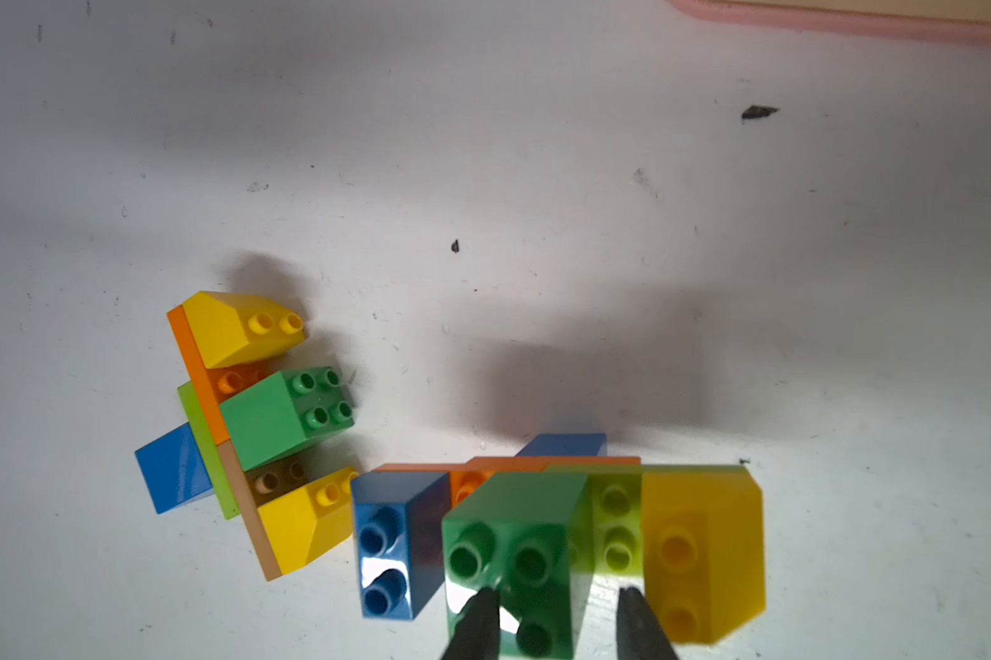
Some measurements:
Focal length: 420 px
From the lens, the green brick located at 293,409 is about 18.7 cm away.
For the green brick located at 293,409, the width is 3.4 cm.
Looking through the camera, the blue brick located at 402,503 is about 11.3 cm away.
